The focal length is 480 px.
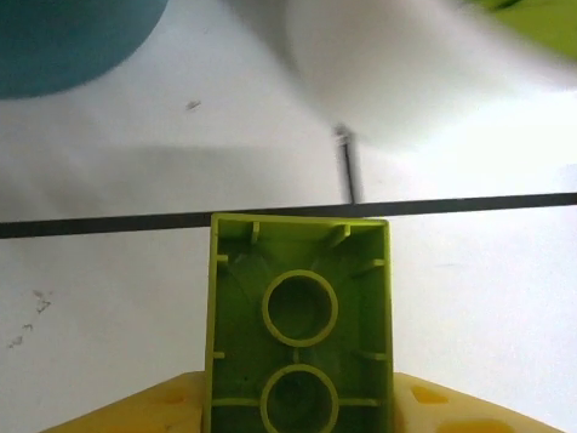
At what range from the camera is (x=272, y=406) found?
0.09m

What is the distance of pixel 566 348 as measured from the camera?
0.445ft

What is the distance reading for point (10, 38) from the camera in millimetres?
85

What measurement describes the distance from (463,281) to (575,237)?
1.62 inches

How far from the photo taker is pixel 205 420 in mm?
81

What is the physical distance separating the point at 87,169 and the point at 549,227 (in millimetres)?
131

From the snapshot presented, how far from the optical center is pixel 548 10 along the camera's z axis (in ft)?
0.40

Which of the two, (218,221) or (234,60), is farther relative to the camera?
(234,60)

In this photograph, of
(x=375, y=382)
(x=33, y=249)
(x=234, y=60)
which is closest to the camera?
(x=375, y=382)

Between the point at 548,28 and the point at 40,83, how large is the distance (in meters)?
0.12

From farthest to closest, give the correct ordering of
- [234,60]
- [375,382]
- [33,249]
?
[234,60] > [33,249] > [375,382]

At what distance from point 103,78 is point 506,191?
4.64 inches

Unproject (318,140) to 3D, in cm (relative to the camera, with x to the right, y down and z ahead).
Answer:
(0.8, -2.1, 13.3)

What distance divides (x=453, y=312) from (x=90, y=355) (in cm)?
9.4

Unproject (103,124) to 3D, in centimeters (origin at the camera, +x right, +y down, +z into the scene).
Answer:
(-4.7, -2.4, 12.2)

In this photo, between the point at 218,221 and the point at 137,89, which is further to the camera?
the point at 137,89

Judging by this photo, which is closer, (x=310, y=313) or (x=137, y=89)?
(x=310, y=313)

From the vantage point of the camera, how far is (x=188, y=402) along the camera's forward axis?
7.9 cm

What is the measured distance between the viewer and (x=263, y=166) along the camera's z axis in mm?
128

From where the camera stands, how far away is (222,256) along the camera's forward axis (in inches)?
3.41

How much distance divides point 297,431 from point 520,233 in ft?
0.30

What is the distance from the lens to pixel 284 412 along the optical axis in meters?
0.09

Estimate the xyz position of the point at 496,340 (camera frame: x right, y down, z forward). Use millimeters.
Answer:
(57, 34, 132)
